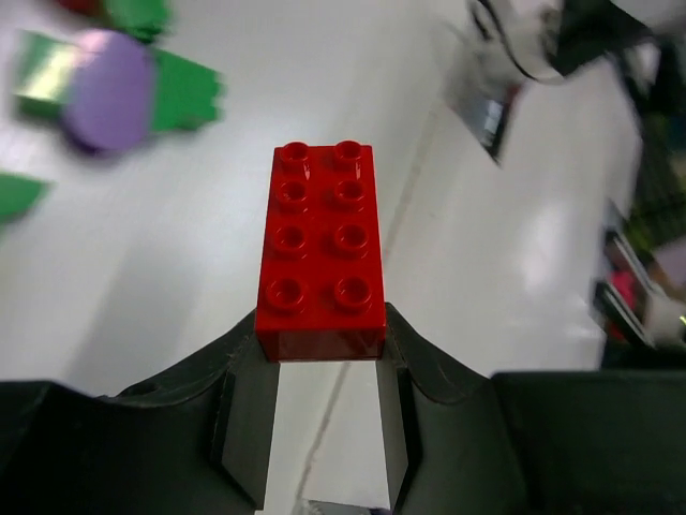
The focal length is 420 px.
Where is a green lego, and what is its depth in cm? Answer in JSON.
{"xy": [48, 63], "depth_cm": 20.2}
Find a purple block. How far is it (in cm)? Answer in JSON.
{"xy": [108, 109], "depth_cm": 21.9}
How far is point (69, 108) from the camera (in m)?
0.208
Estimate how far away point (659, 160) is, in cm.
399.6
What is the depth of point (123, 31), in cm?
22.7
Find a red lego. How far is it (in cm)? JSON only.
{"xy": [319, 311], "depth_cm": 10.3}
